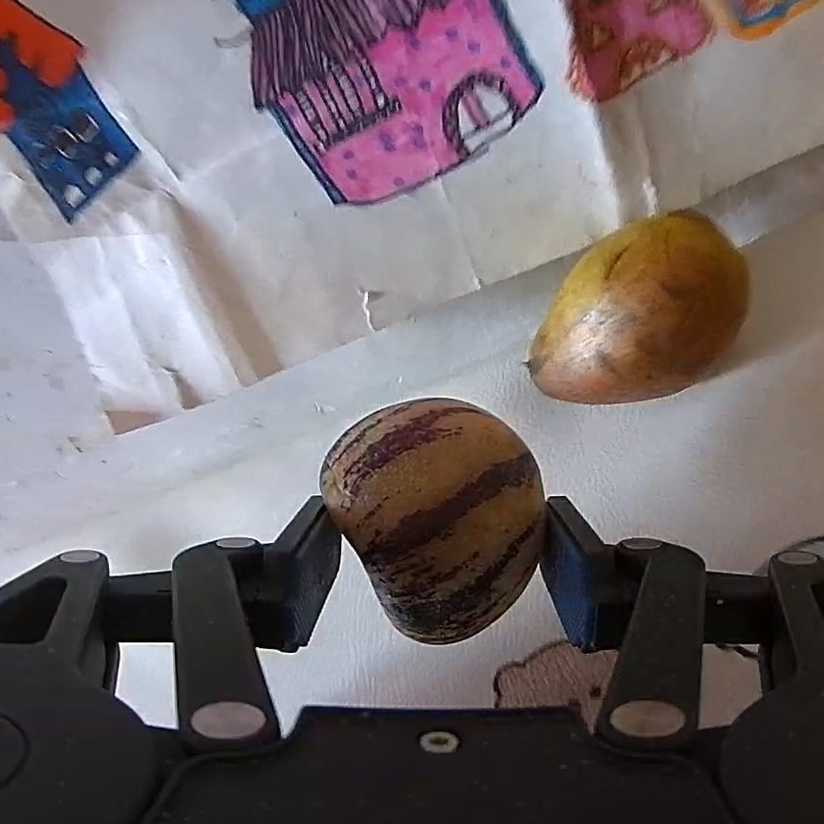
The span of the striped melon from edge to edge is 3.6 cm.
